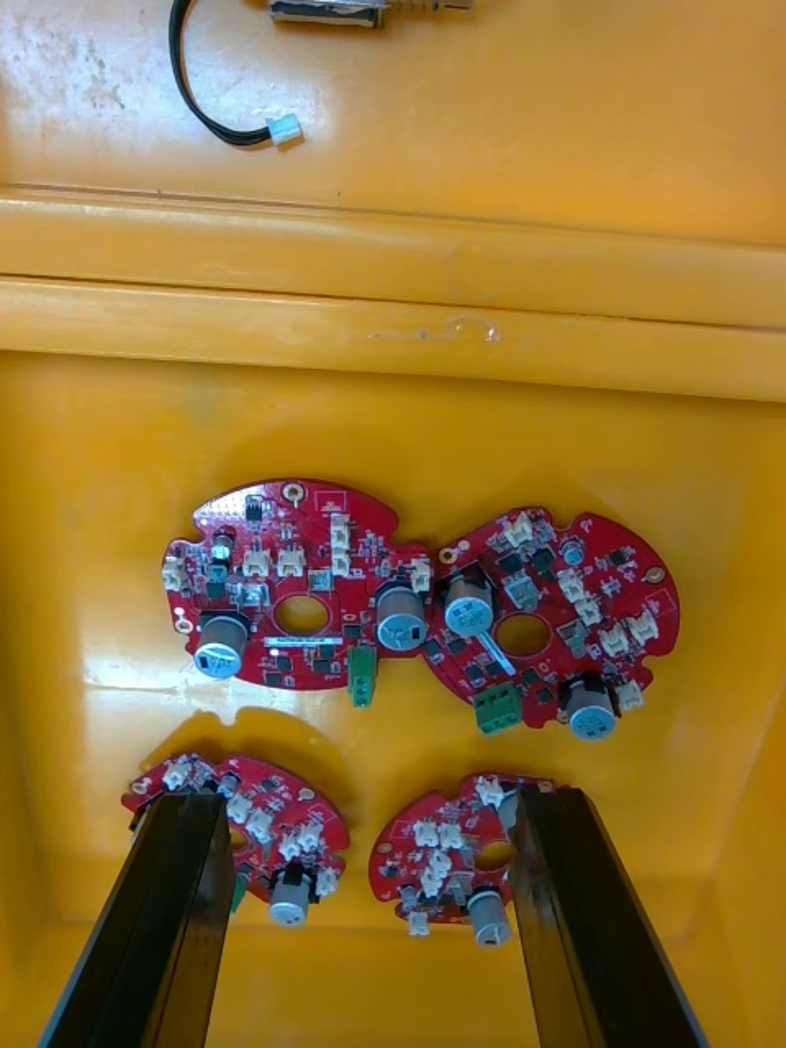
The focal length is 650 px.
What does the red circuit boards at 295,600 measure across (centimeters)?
Roughly 9 cm.
